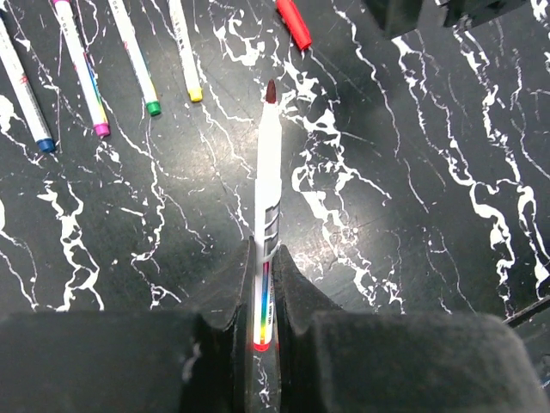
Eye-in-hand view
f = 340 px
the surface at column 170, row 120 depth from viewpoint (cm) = 26.7
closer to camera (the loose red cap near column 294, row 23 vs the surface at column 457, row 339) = surface at column 457, row 339
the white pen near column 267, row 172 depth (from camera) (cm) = 12.3
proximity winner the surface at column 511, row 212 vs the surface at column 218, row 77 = surface at column 218, row 77
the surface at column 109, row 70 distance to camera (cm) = 25.9
